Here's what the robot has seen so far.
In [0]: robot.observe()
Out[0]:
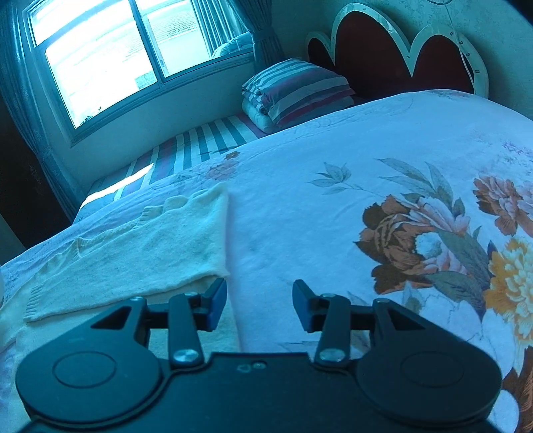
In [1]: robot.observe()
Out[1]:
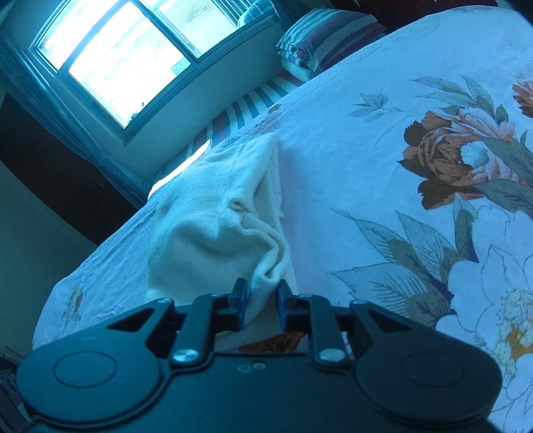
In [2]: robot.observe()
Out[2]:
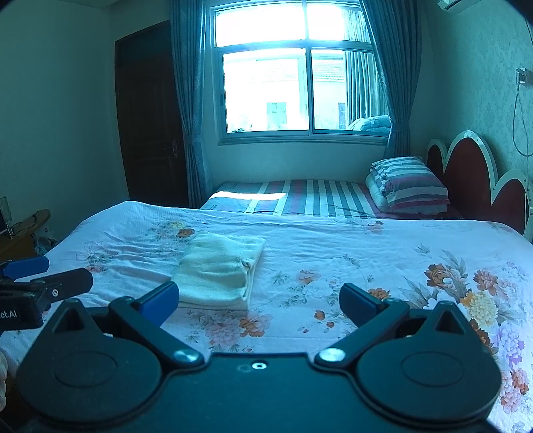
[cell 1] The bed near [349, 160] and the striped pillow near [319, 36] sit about 1140 millimetres from each other.
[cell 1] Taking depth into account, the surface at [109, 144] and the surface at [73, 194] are 730 millimetres apart.
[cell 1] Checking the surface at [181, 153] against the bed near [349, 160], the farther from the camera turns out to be the surface at [181, 153].
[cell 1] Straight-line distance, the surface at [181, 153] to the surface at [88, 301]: 1580 millimetres.
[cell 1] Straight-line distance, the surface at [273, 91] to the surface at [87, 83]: 1604 millimetres.
